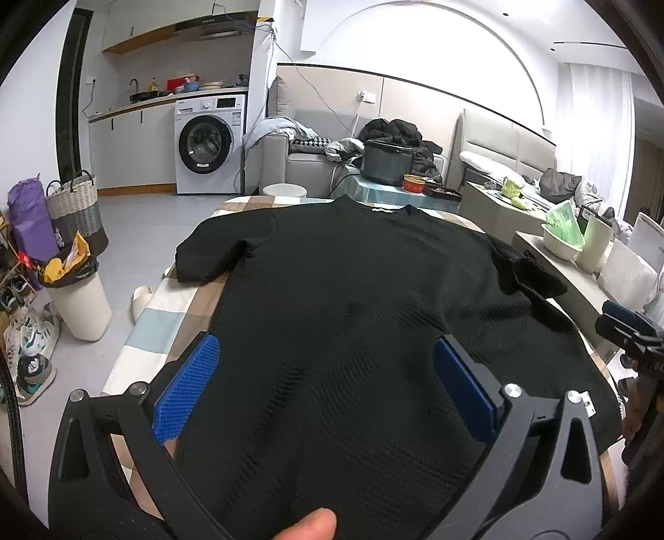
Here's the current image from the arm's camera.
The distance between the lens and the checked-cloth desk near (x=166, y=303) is 1.0 feet.
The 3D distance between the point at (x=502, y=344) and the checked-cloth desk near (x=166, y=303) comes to 1.6 feet.
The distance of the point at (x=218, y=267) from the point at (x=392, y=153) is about 4.3 feet.
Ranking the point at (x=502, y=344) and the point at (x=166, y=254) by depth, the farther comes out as the point at (x=166, y=254).
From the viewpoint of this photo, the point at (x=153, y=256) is 4.4 feet away.
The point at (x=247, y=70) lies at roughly 7.0 feet from the camera.
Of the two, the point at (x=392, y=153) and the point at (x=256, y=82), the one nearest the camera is the point at (x=392, y=153).
